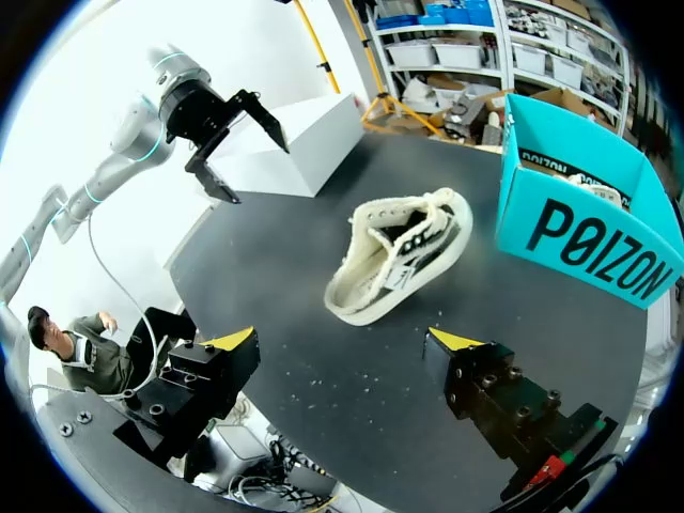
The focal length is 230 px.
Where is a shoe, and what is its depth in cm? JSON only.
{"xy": [401, 258], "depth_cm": 25.6}
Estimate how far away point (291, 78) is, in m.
1.517
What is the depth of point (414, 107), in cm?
206.0
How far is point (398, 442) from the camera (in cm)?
19.8
